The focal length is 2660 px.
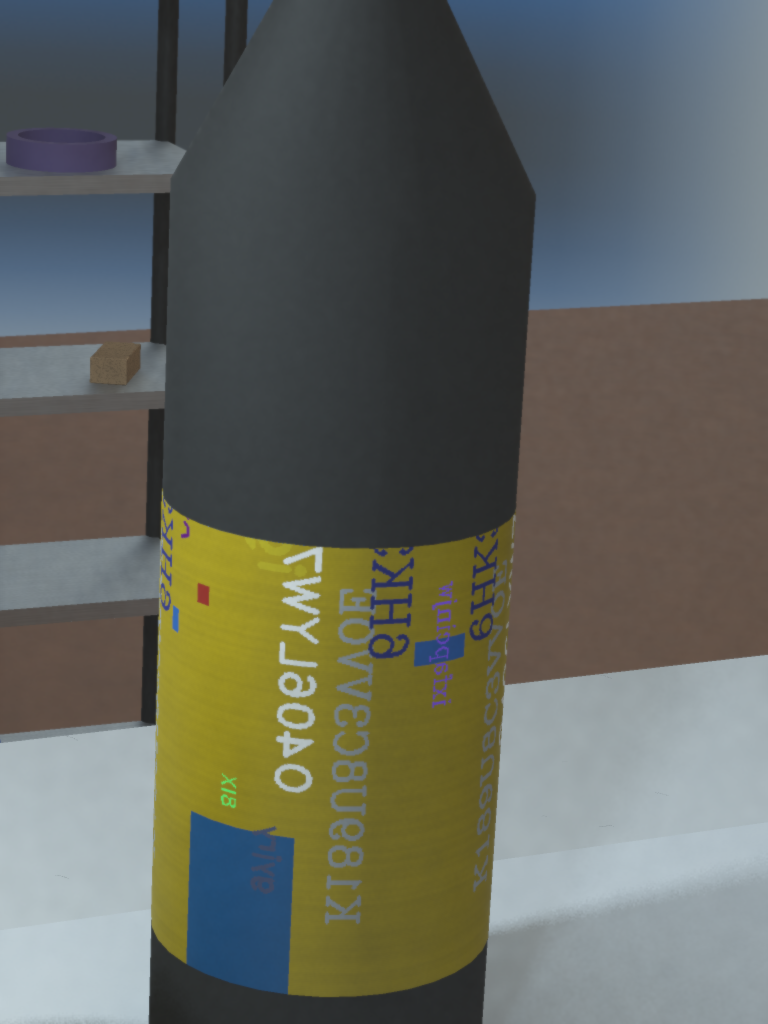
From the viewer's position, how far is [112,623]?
3.56 meters

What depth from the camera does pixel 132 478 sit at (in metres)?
4.24

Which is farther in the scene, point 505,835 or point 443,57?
point 505,835

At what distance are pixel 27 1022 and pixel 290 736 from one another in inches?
5.48

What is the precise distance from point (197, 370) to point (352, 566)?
5.9 centimetres

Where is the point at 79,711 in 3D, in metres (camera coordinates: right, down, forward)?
(-0.370, 0.243, 3.235)

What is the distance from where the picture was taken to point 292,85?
1.994ft

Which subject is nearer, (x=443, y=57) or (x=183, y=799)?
(x=443, y=57)

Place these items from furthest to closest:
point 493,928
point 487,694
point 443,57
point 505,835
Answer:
point 505,835 > point 493,928 > point 487,694 > point 443,57

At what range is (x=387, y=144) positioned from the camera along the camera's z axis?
602mm

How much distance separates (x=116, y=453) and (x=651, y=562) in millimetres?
960

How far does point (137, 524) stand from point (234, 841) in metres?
3.37

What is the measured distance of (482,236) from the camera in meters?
0.61

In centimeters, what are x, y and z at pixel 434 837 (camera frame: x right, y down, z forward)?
(1.2, 8.0, 65.0)

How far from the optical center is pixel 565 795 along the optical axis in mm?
891

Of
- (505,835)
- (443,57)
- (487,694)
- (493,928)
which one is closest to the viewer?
(443,57)

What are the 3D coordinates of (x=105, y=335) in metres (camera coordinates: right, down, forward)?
(-0.546, -0.346, 5.214)

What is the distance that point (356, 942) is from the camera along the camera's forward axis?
649 mm

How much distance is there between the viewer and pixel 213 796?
0.65 m

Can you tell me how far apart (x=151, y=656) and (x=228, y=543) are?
2.00 meters

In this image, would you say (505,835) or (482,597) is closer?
(482,597)

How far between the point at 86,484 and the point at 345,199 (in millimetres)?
3625

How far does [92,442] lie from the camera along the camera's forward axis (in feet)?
14.56
